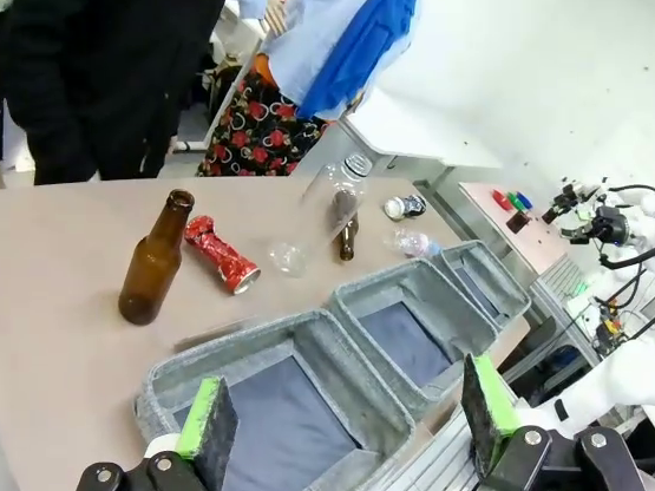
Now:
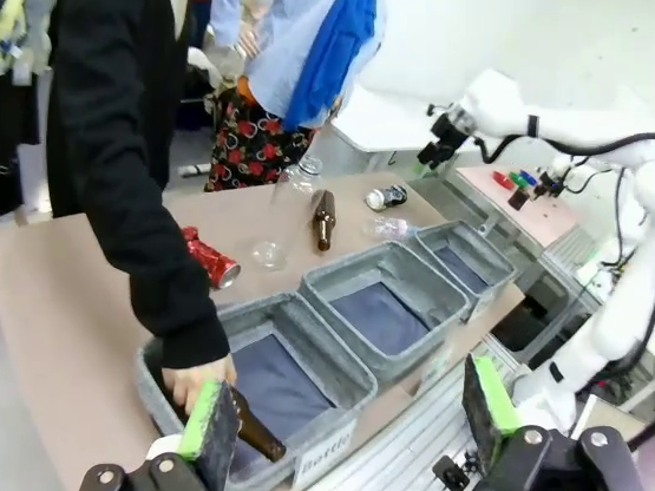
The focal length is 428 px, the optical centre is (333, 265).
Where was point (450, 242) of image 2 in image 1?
[465, 263]
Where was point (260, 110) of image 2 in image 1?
[275, 92]
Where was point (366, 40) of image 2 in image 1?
[399, 37]
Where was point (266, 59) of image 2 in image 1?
[291, 39]
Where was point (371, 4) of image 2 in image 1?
[410, 0]
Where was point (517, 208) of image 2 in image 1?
[515, 231]
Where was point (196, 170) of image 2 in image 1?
[186, 147]
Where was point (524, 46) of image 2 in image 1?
[533, 68]
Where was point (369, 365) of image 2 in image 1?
[406, 403]
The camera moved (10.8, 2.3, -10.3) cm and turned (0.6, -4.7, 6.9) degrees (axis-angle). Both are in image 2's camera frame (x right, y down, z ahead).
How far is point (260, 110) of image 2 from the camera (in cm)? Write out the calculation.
Same point in image 1: (275, 92)
Lens distortion: too large to triangulate
Estimated depth ≈ 135.6 cm
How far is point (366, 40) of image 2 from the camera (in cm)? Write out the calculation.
Same point in image 1: (399, 37)
Lens distortion: too large to triangulate
Estimated depth ≈ 127.6 cm
